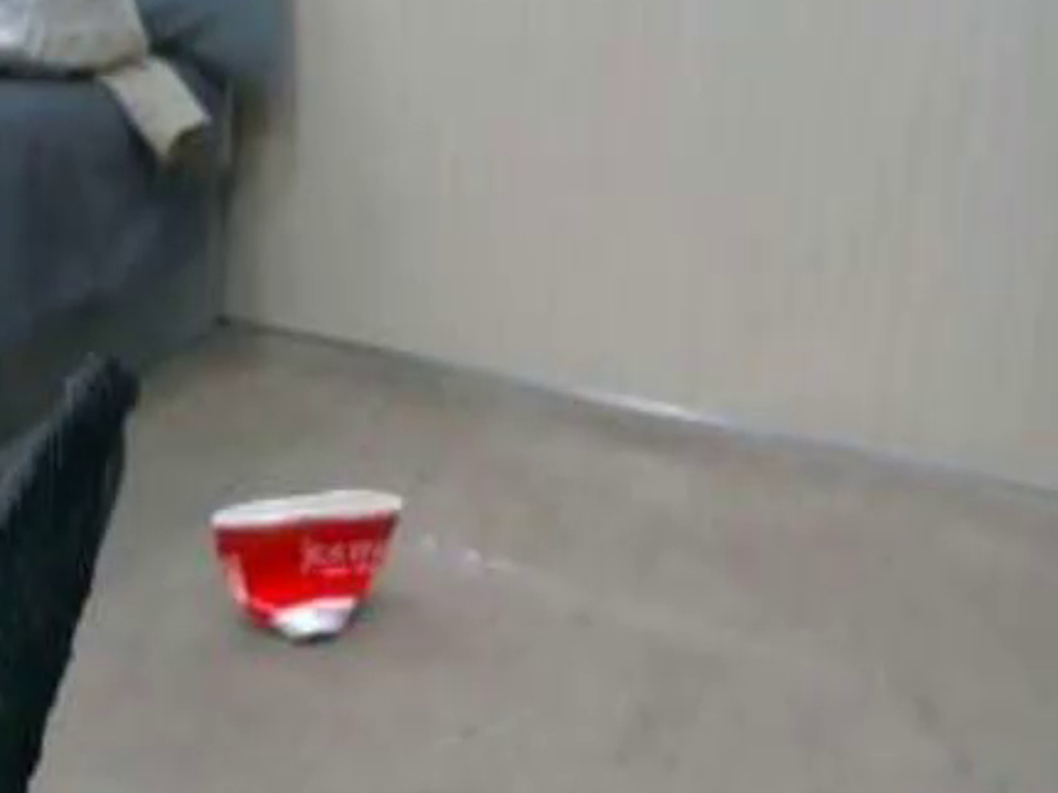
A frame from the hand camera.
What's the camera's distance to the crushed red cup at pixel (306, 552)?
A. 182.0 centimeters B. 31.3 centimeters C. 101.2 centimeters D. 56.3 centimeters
C
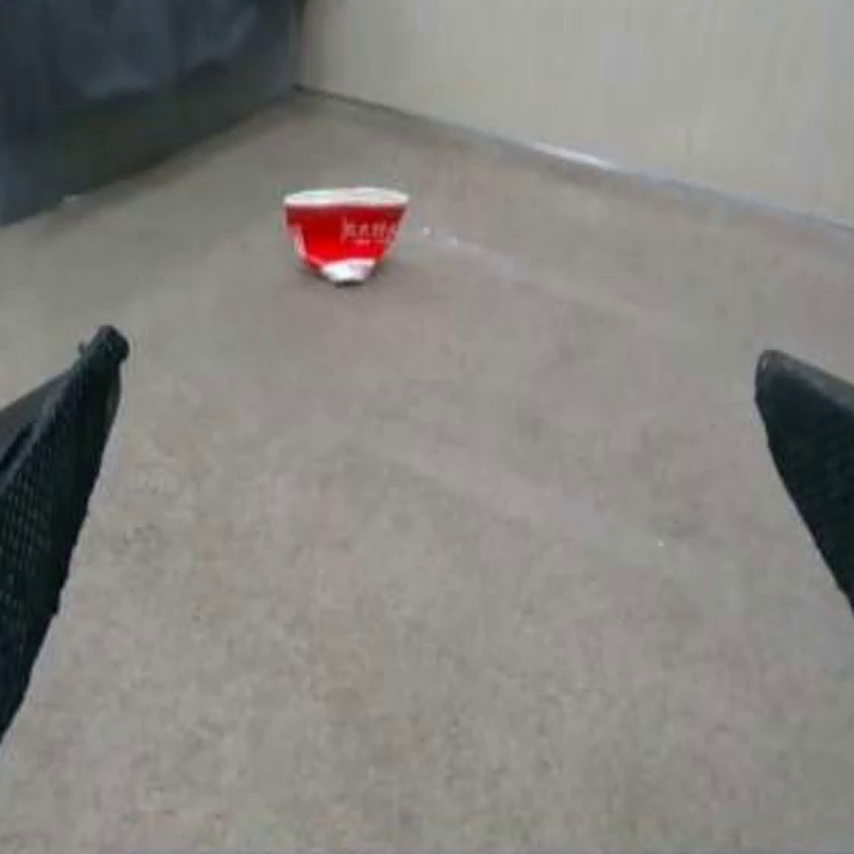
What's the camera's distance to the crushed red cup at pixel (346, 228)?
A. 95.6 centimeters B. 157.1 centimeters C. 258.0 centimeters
A
